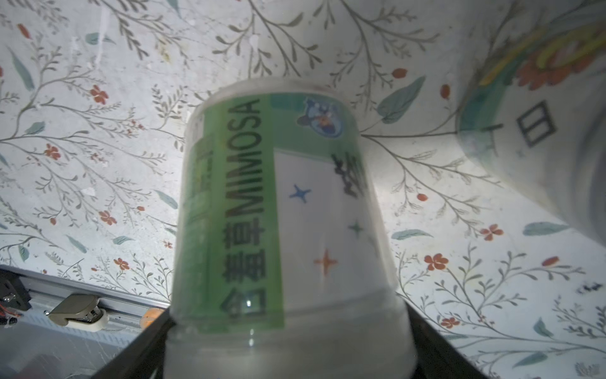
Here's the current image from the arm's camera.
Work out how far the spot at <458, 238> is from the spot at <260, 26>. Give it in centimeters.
About 21.4 centimeters
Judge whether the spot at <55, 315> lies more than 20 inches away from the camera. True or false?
False
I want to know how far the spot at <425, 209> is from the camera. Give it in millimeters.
About 171 millimeters
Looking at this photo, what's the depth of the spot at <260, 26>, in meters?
About 0.138 meters
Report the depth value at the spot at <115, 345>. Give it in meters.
About 0.340 meters
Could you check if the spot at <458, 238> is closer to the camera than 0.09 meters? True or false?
False
